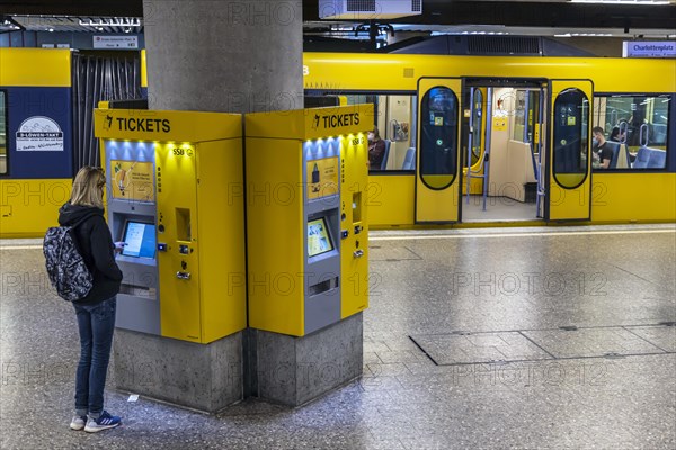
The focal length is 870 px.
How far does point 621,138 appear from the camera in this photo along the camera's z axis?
1320cm

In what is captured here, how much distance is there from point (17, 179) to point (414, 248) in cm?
529

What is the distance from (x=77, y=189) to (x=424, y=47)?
8.01m

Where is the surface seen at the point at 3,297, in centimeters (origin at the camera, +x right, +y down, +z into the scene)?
(-334, 73, 870)

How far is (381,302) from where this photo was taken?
8.73 metres

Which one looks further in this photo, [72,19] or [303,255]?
[72,19]

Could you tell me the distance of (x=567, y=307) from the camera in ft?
28.1

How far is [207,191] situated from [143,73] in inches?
263

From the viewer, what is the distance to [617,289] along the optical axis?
9289 mm

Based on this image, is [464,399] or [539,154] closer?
[464,399]

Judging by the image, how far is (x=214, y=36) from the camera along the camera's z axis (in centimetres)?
579

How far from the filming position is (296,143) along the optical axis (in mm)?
5625

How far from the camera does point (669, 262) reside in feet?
34.8

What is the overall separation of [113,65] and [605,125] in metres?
7.28

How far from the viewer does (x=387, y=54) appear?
1222 cm

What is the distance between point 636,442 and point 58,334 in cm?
474

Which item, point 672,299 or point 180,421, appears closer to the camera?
point 180,421

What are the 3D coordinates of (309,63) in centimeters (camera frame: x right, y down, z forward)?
(-40, -224, 1206)

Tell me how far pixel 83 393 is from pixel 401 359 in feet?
8.37

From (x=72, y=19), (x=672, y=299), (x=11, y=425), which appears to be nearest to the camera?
(x=11, y=425)

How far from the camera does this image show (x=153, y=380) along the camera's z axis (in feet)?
19.7

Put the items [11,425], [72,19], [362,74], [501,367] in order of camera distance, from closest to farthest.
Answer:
1. [11,425]
2. [501,367]
3. [362,74]
4. [72,19]

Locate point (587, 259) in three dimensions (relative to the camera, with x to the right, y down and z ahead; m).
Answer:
(3.09, 0.43, 10.78)
